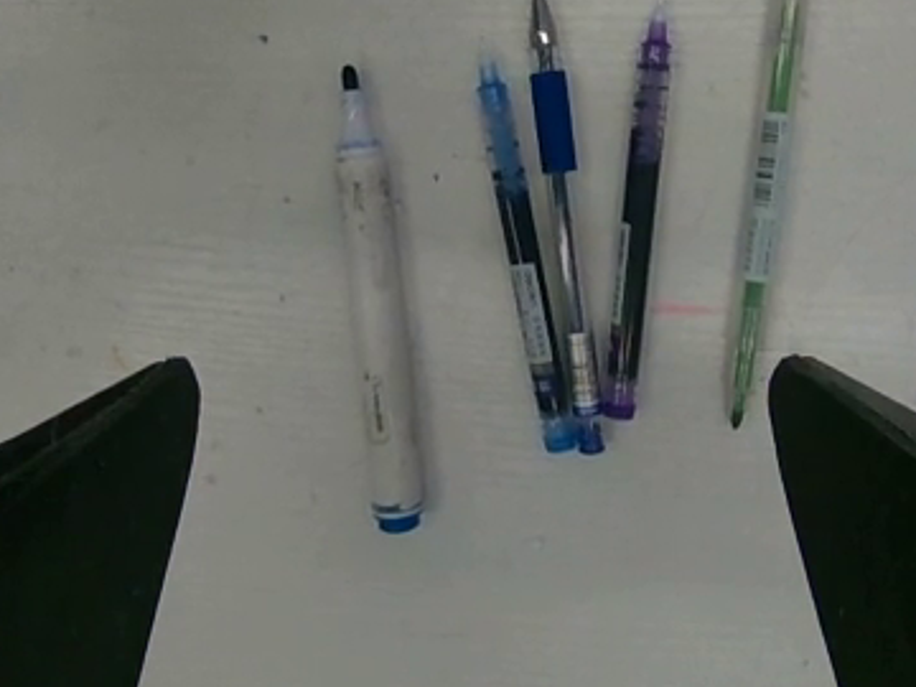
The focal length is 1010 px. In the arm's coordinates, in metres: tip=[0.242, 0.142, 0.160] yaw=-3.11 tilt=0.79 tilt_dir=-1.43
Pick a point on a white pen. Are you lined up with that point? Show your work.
White pen: at (360, 159)
Spot straight below the gripper: (541, 241)
Error right in the picture: about -0.052 m
Error up in the picture: about 0.024 m
Picture right, in the arm's axes = (cos(yaw), sin(yaw)) = (cos(-3.11), sin(-3.11)) = (-1.000, -0.032)
Picture up, in the arm's axes = (-sin(yaw), cos(yaw)) = (0.032, -1.000)
Move = error right * picture right + error up * picture up = -0.052 * (-1.000, -0.032) + 0.024 * (0.032, -1.000) = (0.053, -0.022) m
Target = tip + move = (0.242, 0.142) + (0.053, -0.022) = (0.295, 0.120) m
Distance to move = sqrt(0.053^2 + (-0.022)^2) = 0.057 m
Lined up (within 0.02 m)? 0.057 >= 0.02, so no
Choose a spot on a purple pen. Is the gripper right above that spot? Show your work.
Purple pen: at (642, 171)
Spot straight below the gripper: (541, 241)
Error right in the picture: about 0.029 m
Error up in the picture: about 0.020 m
Picture right, in the arm's axes = (cos(yaw), sin(yaw)) = (cos(-3.11), sin(-3.11)) = (-1.000, -0.032)
Picture up, in the arm's axes = (-sin(yaw), cos(yaw)) = (0.032, -1.000)
Move = error right * picture right + error up * picture up = 0.029 * (-1.000, -0.032) + 0.020 * (0.032, -1.000) = (-0.028, -0.021) m
Target = tip + move = (0.242, 0.142) + (-0.028, -0.021) = (0.214, 0.121) m
Distance to move = sqrt((-0.028)^2 + (-0.021)^2) = 0.035 m
Lined up (within 0.02 m)? 0.035 >= 0.02, so no
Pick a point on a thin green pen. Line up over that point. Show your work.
Thin green pen: at (772, 146)
Spot straight below the gripper: (541, 241)
Error right in the picture: about 0.065 m
Error up in the picture: about 0.028 m
Picture right, in the arm's axes = (cos(yaw), sin(yaw)) = (cos(-3.11), sin(-3.11)) = (-1.000, -0.032)
Picture up, in the arm's axes = (-sin(yaw), cos(yaw)) = (0.032, -1.000)
Move = error right * picture right + error up * picture up = 0.065 * (-1.000, -0.032) + 0.028 * (0.032, -1.000) = (-0.064, -0.030) m
Target = tip + move = (0.242, 0.142) + (-0.064, -0.030) = (0.178, 0.112) m
Distance to move = sqrt((-0.064)^2 + (-0.030)^2) = 0.071 m
Already lined up (within 0.02 m)? 0.071 >= 0.02, so no
